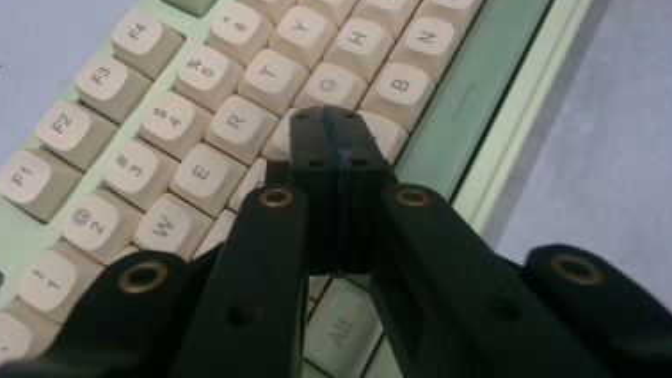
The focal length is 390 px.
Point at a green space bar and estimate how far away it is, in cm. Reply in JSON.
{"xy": [447, 133], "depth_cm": 10.9}
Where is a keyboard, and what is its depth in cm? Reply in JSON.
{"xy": [418, 38], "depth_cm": 11.9}
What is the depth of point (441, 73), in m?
0.12
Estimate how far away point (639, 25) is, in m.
0.14
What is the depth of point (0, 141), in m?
0.17
